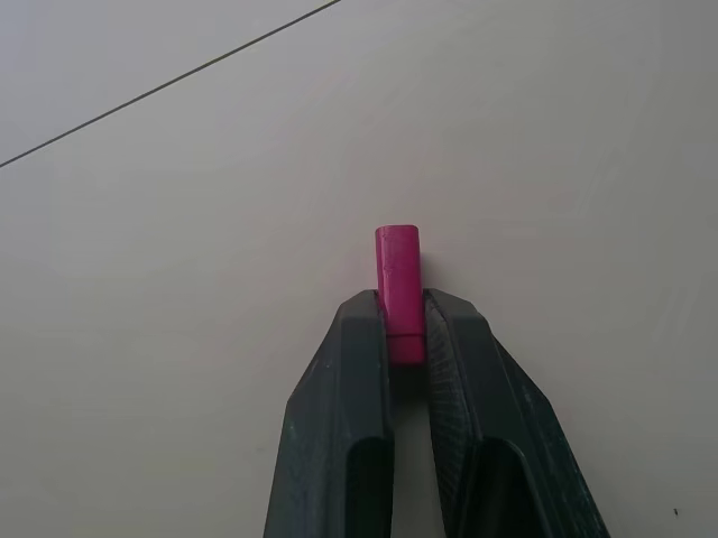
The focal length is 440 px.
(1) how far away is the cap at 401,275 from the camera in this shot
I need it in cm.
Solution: 9.4
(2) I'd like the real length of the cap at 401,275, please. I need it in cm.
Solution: 3.1
